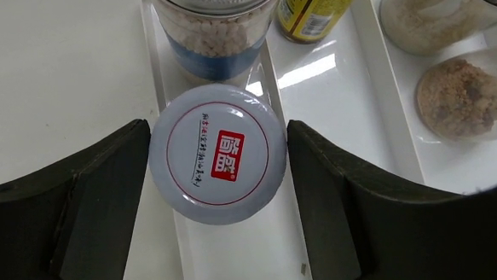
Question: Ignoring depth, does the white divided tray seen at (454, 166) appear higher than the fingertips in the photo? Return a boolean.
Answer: False

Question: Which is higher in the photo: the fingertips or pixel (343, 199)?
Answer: The fingertips

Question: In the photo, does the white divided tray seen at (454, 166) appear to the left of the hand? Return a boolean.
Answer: False

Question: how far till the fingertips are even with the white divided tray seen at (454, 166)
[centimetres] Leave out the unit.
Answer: 2.8

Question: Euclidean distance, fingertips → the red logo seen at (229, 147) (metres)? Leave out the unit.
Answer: 0.015

